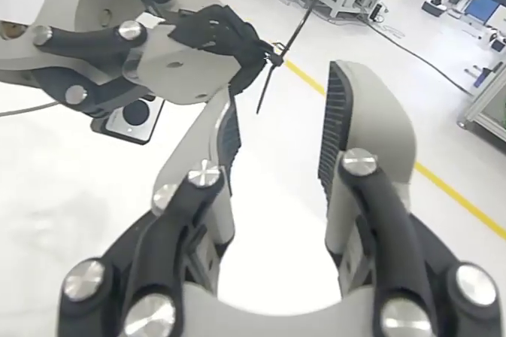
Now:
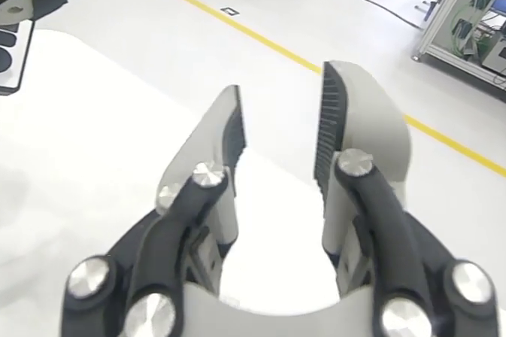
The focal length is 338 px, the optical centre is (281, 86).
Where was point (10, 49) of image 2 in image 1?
[149, 103]
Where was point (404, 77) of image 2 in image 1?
[446, 141]
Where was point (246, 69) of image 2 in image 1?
[288, 106]
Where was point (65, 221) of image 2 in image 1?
hidden
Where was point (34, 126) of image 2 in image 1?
[118, 154]
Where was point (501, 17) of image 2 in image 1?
out of view
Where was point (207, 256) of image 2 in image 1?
on the gripper
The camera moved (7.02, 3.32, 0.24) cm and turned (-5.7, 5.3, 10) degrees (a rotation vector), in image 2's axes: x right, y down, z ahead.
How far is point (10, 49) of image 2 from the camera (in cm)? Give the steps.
In image 1: (149, 103)
Lens distortion: small
Without the rotation = (149, 103) rotated by (5.7, -5.3, -10) degrees = (114, 96)
Shift in x = 114 - 10 = 104 px
Pixels from centre = 114 - 281 = -167 px
Depth = (focal length * move right - pixels from centre * move ahead) / shift = (338 * 7.02 - (-167) * 0.24) / 104 = (2372.76 - (-40.08)) / 104 = 2412.84 / 104 = 23.2 cm
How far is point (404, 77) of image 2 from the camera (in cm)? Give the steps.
In image 1: (446, 141)
Lens distortion: small
Without the rotation = (446, 141) rotated by (5.7, -5.3, -10) degrees = (412, 80)
Shift in x = 412 - 404 = 8 px, too small to triangulate
Depth by eye ≈ 269.8 cm
